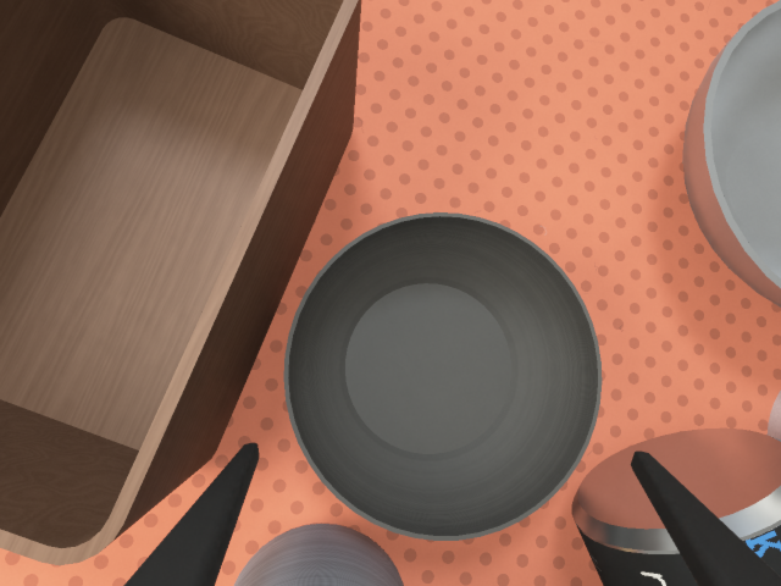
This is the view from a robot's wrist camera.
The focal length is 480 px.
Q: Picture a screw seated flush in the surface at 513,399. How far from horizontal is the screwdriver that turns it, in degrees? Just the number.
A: 51
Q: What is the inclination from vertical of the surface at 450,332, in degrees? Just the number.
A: 90
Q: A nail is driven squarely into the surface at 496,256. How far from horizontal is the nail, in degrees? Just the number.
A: 29
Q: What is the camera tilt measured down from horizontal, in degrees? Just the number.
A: 80
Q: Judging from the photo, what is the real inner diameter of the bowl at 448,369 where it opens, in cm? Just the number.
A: 10.2
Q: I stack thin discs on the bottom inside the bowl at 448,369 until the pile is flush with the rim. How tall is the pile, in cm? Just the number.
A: 3.2
